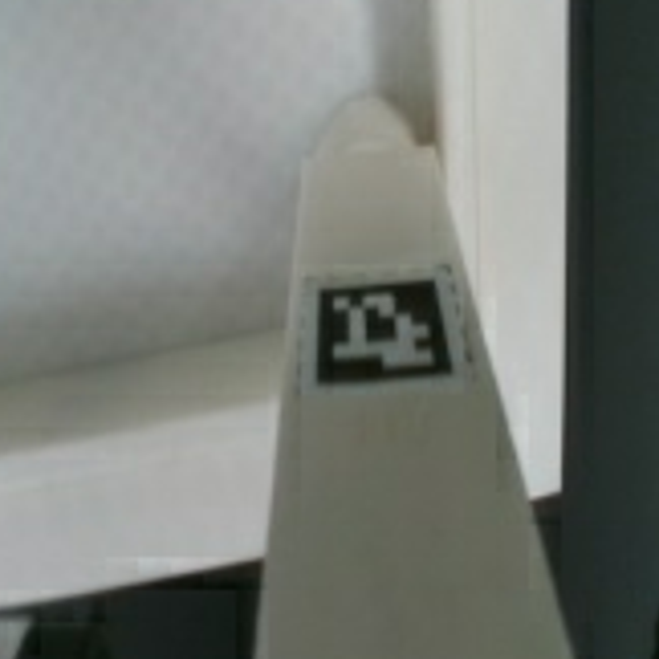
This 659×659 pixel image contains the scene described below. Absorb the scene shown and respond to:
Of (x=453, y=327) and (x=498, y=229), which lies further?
(x=498, y=229)

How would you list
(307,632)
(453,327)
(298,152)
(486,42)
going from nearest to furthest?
1. (307,632)
2. (453,327)
3. (486,42)
4. (298,152)

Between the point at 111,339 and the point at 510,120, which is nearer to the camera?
the point at 510,120

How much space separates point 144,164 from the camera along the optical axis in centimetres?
18.1

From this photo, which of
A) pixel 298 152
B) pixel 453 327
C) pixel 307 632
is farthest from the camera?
pixel 298 152

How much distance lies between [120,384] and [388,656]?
0.138 m

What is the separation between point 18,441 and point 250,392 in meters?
0.064

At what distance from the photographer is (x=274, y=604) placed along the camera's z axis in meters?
0.070

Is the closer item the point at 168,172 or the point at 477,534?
the point at 477,534

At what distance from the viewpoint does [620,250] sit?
0.187 m

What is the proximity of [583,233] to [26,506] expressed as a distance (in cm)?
16.1

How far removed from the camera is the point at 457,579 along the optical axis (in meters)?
0.070

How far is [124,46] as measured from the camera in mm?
173

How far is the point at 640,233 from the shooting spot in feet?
0.610

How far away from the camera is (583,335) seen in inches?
7.62

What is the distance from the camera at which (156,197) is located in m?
0.183

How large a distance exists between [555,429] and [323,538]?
0.111 meters

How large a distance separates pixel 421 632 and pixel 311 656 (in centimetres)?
1.1

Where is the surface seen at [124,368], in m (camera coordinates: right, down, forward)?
(-0.061, 0.006, 0.192)

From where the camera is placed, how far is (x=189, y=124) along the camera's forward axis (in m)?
0.178

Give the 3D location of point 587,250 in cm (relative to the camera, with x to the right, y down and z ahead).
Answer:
(7.6, -1.3, 18.7)

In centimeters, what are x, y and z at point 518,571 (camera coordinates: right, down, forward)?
(2.0, 1.5, 6.9)

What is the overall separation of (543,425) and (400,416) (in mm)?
93
